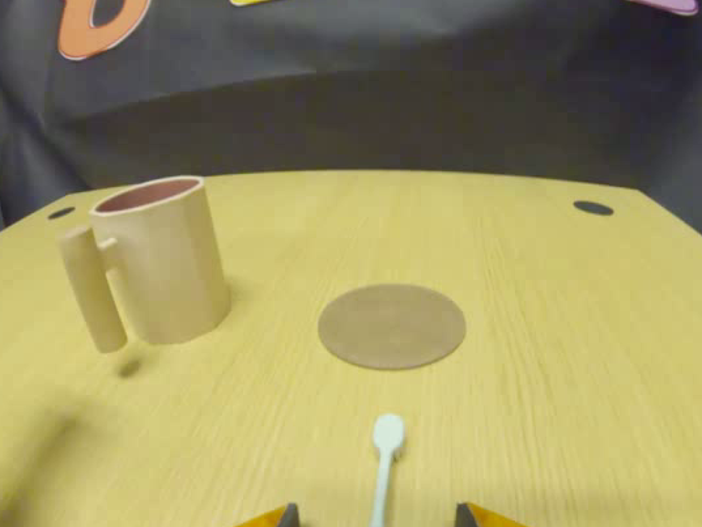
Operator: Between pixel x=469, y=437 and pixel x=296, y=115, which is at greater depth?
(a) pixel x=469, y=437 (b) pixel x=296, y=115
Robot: (b) pixel x=296, y=115
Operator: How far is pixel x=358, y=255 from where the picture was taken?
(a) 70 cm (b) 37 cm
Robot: (b) 37 cm
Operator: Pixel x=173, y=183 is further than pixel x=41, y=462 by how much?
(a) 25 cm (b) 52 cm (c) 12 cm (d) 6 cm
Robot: (c) 12 cm
